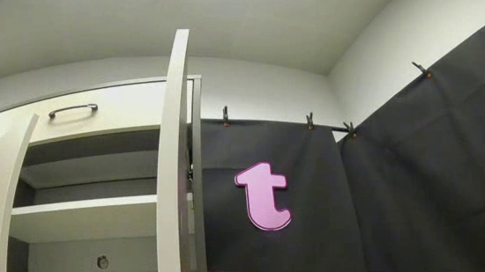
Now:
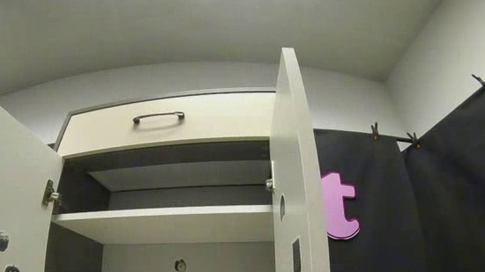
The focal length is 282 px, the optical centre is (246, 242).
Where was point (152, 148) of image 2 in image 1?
[69, 141]
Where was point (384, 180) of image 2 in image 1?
[317, 170]
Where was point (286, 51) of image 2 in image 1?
[178, 35]
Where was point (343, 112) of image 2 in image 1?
[281, 104]
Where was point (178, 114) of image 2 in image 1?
[91, 106]
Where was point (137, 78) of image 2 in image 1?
[77, 74]
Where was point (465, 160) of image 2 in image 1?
[402, 147]
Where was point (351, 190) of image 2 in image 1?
[281, 180]
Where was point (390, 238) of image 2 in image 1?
[323, 228]
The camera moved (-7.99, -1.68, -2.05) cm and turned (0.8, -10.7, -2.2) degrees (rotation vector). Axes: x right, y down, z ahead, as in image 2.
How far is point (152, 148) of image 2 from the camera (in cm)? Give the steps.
Same point in image 1: (69, 141)
Lens distortion: too large to triangulate
Estimated depth ≈ 57.1 cm
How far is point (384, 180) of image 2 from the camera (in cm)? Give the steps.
Same point in image 1: (317, 170)
Lens distortion: too large to triangulate
Estimated depth ≈ 116.3 cm
